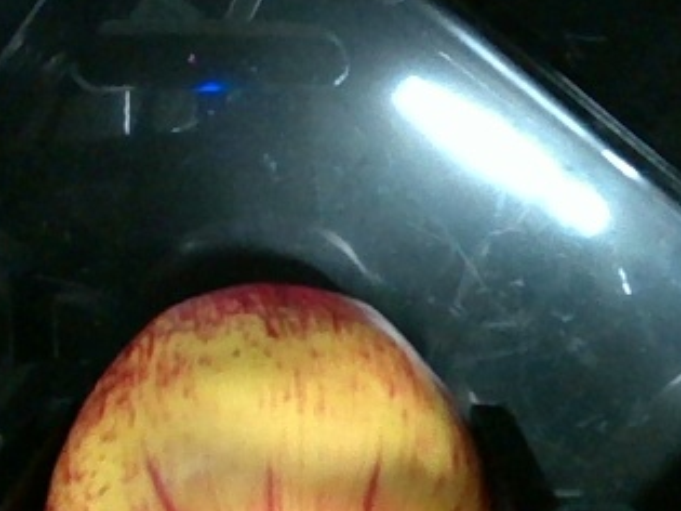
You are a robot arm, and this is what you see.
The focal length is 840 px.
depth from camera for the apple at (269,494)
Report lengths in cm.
11.9 cm, roughly.
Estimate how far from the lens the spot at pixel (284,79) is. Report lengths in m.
Looks like 0.166 m.
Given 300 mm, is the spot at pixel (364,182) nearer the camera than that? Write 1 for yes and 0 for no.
1
